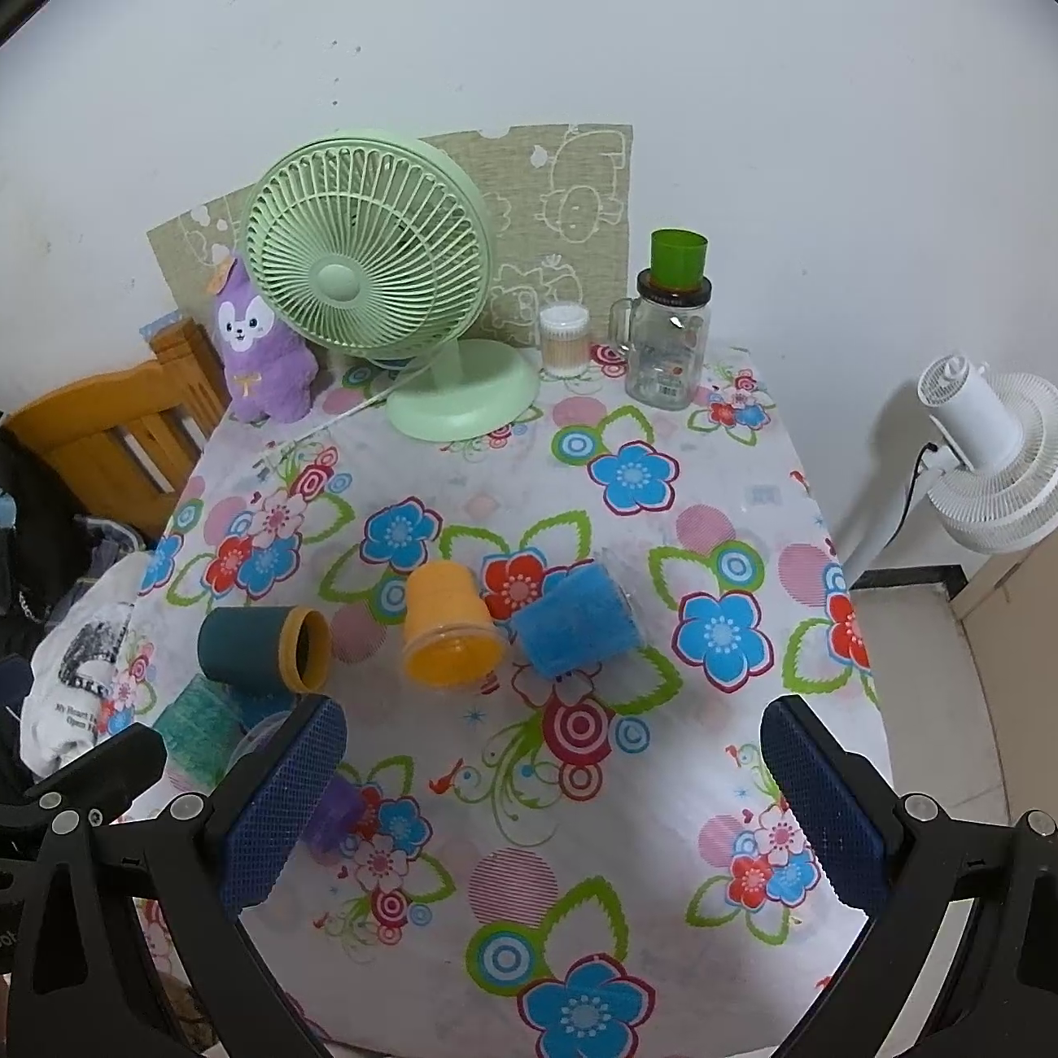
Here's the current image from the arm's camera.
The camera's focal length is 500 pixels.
Prompt: Which is further off, the yellow cup at (454, 644) or the white fan at (978, 483)?
Response: white fan

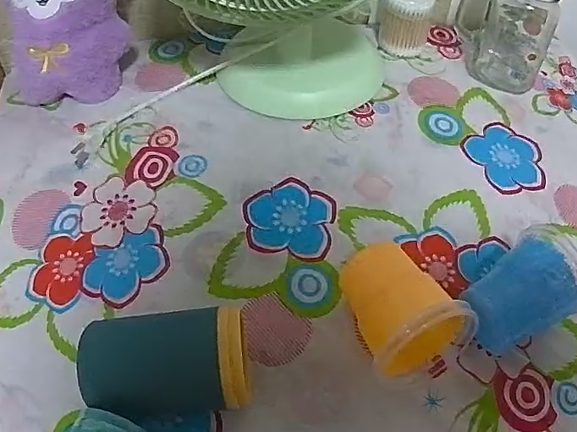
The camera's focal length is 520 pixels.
Prompt: Which is further off, the orange cup at (402, 308) or the small round container at (407, 6)?
Response: small round container

